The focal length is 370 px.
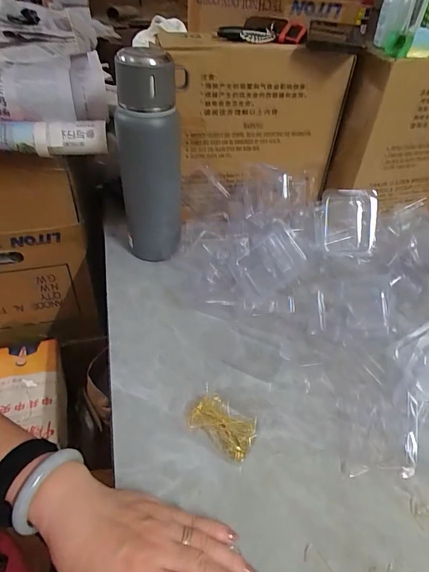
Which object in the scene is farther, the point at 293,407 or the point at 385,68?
the point at 385,68

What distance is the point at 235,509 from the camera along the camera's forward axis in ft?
1.087

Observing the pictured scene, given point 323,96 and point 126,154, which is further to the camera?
point 323,96

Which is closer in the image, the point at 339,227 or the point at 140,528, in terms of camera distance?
the point at 140,528

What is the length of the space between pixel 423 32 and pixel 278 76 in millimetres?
228

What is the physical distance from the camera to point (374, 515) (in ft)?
1.083

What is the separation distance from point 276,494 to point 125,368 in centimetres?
20.7

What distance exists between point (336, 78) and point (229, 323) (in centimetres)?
39.2

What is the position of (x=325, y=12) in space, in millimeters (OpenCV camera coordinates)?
(205, -506, 680)

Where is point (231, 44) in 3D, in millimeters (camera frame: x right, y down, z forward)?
(23, -333, 507)

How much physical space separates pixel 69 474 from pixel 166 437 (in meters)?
0.099

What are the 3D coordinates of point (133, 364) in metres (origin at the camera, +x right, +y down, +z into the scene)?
(-0.095, 0.092, 0.433)

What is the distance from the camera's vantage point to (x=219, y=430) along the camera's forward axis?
1.226 feet

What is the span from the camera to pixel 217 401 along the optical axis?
39.7 cm

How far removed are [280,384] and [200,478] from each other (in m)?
0.138

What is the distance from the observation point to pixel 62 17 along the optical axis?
131.3 cm

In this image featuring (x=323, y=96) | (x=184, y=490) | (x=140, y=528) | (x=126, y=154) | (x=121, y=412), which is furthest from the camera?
(x=323, y=96)

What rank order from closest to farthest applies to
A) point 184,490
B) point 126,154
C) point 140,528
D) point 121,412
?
point 140,528, point 184,490, point 121,412, point 126,154

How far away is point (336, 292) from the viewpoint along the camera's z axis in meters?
0.515

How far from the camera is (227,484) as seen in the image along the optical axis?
0.346 meters

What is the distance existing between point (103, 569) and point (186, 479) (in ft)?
0.349

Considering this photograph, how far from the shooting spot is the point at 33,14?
126.1 centimetres

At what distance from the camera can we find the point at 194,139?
1.845 feet
